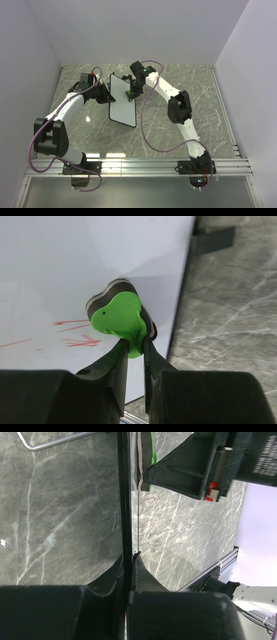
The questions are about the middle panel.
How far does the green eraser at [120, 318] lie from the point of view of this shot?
13.0 centimetres.
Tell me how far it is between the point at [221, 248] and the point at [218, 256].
2.9 centimetres.
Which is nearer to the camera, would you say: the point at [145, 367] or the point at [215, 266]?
The point at [145, 367].
